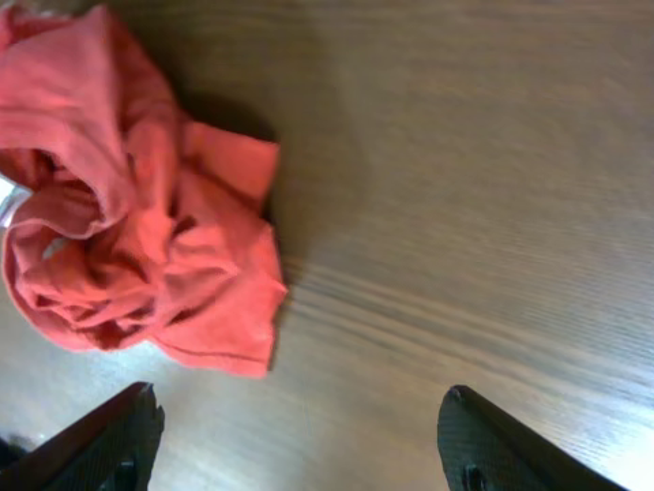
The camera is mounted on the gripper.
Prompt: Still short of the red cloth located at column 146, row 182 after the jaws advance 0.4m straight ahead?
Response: no

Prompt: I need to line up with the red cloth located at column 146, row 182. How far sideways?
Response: Close to 80mm left.

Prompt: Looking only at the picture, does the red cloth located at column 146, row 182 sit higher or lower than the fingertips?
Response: In the picture, the red cloth located at column 146, row 182 appears higher than the fingertips.

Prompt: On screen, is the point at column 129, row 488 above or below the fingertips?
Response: The point at column 129, row 488 appears below the fingertips in the photo.

